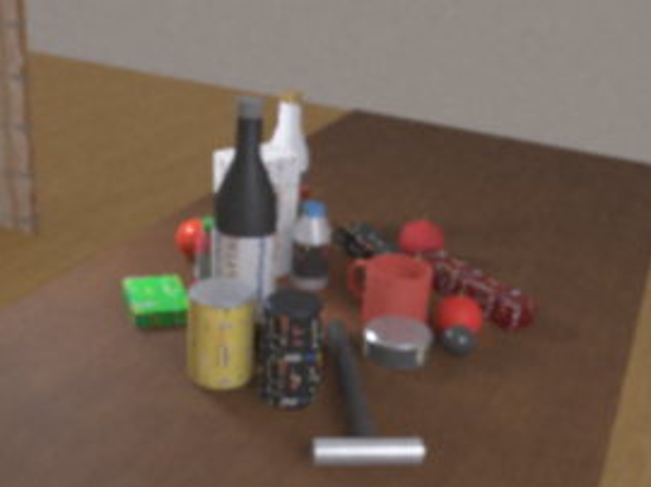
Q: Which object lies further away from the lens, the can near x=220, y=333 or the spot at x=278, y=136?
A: The spot at x=278, y=136.
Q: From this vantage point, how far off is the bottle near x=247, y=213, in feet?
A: About 3.5 ft.
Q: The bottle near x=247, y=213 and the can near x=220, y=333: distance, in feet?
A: About 0.5 ft.
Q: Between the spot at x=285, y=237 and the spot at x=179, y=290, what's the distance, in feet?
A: About 0.6 ft.
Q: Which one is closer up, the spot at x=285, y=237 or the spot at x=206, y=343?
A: The spot at x=206, y=343.
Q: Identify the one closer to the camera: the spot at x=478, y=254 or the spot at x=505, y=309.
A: The spot at x=505, y=309.
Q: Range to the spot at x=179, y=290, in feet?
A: About 4.1 ft.
